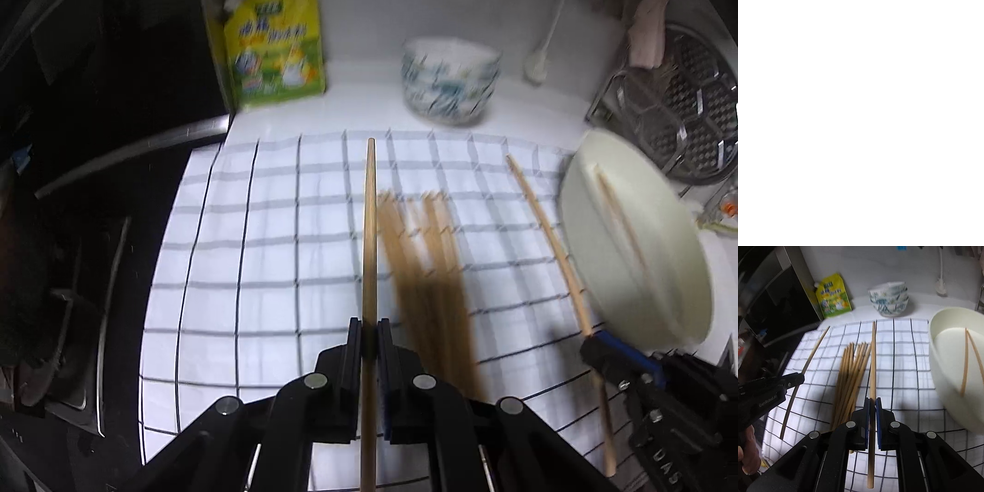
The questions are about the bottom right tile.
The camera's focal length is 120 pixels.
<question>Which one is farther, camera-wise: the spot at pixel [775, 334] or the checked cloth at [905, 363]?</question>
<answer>spot at pixel [775, 334]</answer>
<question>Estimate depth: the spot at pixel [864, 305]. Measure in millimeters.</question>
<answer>420</answer>
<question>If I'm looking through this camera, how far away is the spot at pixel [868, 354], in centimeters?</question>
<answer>26.2</answer>
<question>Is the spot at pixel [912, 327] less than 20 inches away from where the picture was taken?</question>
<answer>yes</answer>
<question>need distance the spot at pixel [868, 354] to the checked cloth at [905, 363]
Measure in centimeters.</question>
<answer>8.5</answer>
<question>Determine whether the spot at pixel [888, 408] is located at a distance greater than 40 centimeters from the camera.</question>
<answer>no</answer>
